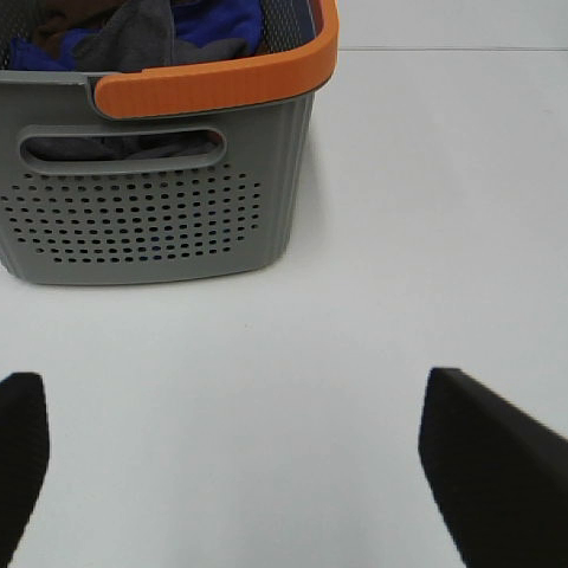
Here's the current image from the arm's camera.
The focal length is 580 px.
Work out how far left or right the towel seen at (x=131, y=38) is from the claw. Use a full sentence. I need to move sideways to line up with the towel seen at (x=131, y=38), and the move is 7.2 centimeters to the left.
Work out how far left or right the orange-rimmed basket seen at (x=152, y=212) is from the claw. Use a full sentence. I need to move sideways to line up with the orange-rimmed basket seen at (x=152, y=212), and the move is 5.1 centimeters to the left.
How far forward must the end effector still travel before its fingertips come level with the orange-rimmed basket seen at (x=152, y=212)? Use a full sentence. Along where the gripper points, the separation between its tips and the orange-rimmed basket seen at (x=152, y=212) is 27.7 centimeters.
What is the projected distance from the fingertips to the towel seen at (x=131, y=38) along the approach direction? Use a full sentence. Along where the gripper points, the separation between its tips and the towel seen at (x=131, y=38) is 38.0 centimeters.
